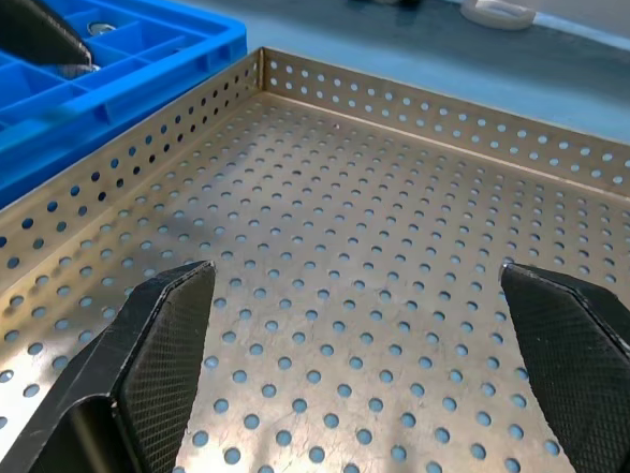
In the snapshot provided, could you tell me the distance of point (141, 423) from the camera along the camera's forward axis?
62 mm

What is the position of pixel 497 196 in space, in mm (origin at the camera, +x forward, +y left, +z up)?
(290, -125, 27)

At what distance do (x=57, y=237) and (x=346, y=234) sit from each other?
16.1cm

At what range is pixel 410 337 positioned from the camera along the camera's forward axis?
0.207 meters

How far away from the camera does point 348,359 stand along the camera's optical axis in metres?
0.196

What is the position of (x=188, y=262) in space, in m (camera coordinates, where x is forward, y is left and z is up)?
(0.232, 0.071, -0.014)

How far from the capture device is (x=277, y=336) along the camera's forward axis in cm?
20.2

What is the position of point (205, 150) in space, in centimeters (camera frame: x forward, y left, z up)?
(30.7, 8.1, 6.3)

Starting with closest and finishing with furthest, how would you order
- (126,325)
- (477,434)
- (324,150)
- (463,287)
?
(126,325) → (477,434) → (463,287) → (324,150)

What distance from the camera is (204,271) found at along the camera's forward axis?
91 millimetres

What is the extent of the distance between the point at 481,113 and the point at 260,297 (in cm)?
22.7

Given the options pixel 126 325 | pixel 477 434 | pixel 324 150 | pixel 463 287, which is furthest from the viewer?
pixel 324 150

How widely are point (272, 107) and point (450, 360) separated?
25.1cm

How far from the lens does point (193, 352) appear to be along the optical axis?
3.34 inches

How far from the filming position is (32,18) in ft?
0.552

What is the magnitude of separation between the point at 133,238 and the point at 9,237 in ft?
0.197

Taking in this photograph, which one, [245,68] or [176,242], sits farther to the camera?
[245,68]

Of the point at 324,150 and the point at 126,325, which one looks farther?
the point at 324,150

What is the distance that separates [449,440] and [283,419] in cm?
6.9

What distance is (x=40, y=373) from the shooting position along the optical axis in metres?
0.178

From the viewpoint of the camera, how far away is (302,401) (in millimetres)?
181

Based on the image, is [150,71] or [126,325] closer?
[126,325]

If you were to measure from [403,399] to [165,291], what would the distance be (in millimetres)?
140
